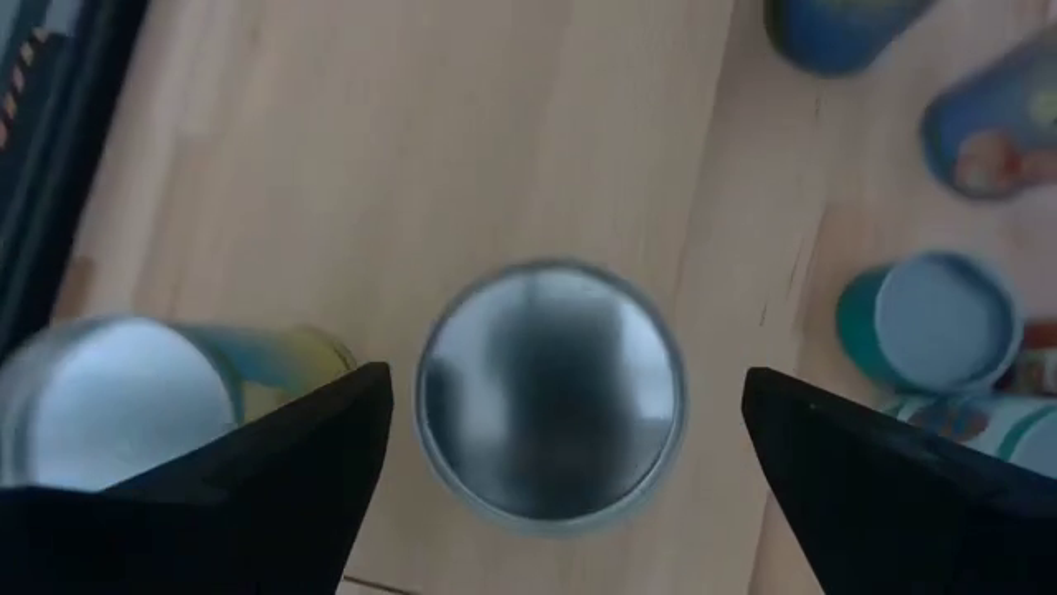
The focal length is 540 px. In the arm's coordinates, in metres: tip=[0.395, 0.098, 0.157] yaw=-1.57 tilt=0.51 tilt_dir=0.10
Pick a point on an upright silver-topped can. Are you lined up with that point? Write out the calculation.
Upright silver-topped can: at (549, 412)
Spot straight below the gripper: (578, 395)
Offset right in the picture ≈ -0.008 m
Offset up in the picture ≈ -0.004 m
Picture right, in the arm's axes = (cos(yaw), sin(yaw)) = (cos(-1.57), sin(-1.57)) = (0.001, -1.000)
Picture up, in the arm's axes = (-sin(yaw), cos(yaw)) = (1.000, 0.001)
Move = offset right × picture right + offset up × picture up = -0.008 × (0.001, -1.000) + (-0.004) × (1.000, 0.001) = (-0.004, 0.008) m
New position = tip + move = (0.395, 0.098) + (-0.004, 0.008) = (0.391, 0.106) m
Distance to move = √((-0.004)² + 0.008²) = 0.009 m
Lined up (within 0.02 m)? 0.009 < 0.02, so yes
